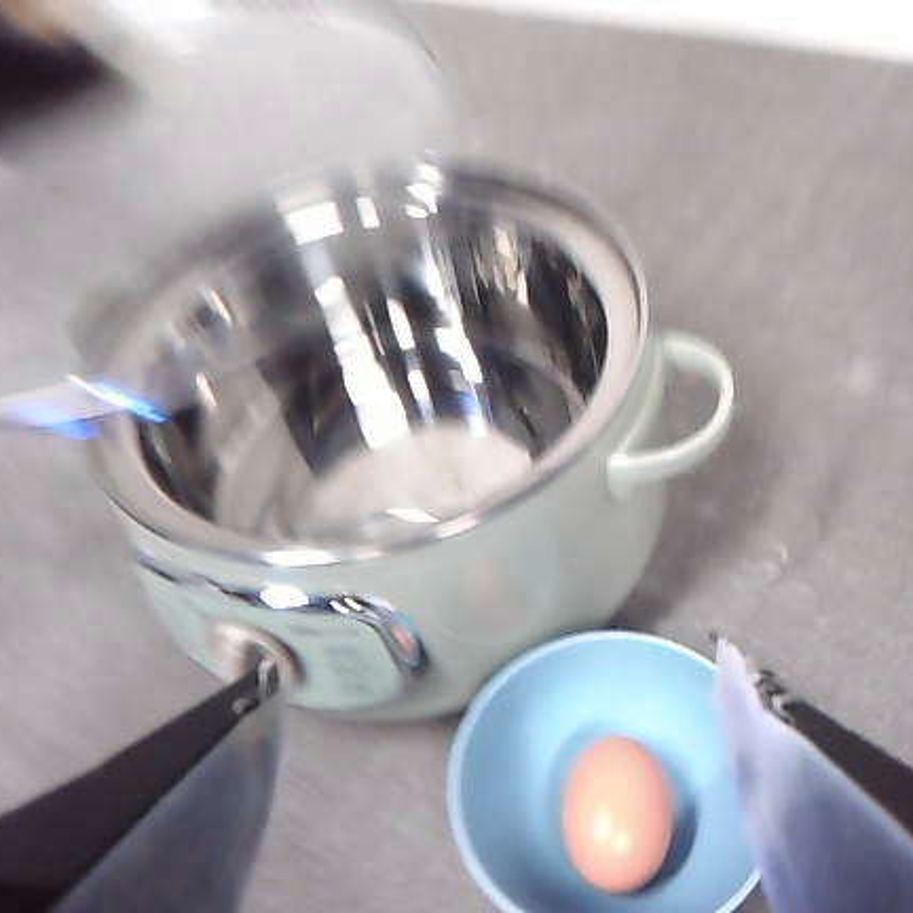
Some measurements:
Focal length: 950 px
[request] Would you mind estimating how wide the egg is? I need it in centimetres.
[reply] 4.3
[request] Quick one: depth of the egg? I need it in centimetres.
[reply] 35.1
